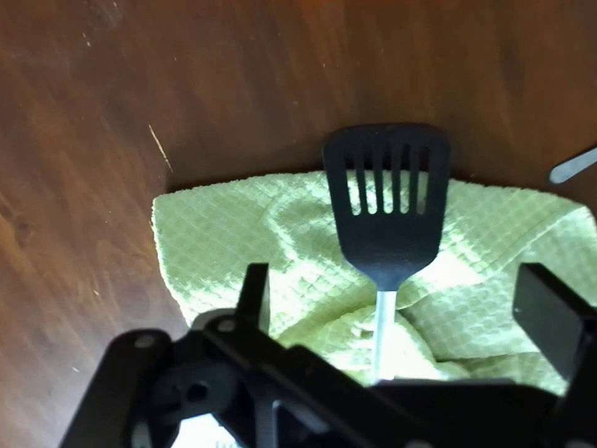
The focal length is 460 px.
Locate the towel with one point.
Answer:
[212, 242]
